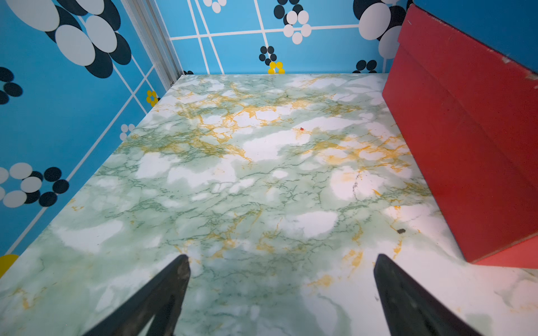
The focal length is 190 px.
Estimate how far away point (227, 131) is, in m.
0.279
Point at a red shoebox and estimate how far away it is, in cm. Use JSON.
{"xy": [460, 95], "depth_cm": 16.2}
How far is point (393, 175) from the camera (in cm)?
21.3
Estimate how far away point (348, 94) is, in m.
0.326
